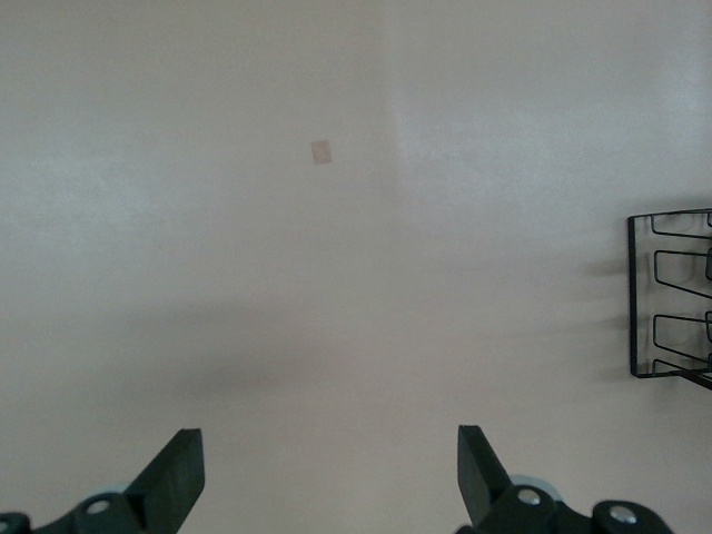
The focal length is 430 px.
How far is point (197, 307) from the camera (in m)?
0.589
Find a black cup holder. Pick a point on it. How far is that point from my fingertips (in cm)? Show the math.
Where the fingertips would meet: pixel (332, 434), depth ≈ 16.4 cm
Black cup holder: pixel (671, 294), depth ≈ 58.8 cm
Ahead = object depth - fingertip depth = 58.8 - 16.4 = 42.4 cm
Right of the fingertips ≈ 43.9 cm
Down from the fingertips ≈ -3.1 cm
Distance = sqrt(ahead^2 + right^2 + down^2) = sqrt(42.4^2 + 43.9^2 + (-3.1)^2) = 61.1 cm
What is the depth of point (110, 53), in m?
0.553
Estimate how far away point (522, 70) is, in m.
0.557
